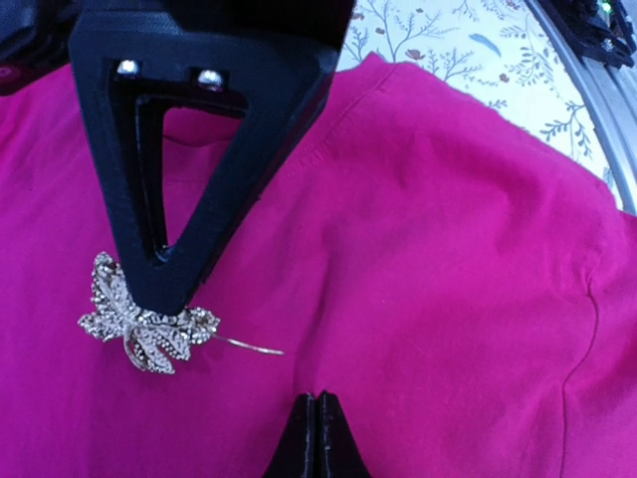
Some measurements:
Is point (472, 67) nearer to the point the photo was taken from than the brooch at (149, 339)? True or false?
False
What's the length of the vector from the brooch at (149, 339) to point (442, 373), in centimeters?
9.6
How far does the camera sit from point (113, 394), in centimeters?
10.8
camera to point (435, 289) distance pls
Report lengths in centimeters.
11.7
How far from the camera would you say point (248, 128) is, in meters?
0.068
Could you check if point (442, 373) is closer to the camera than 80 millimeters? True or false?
False
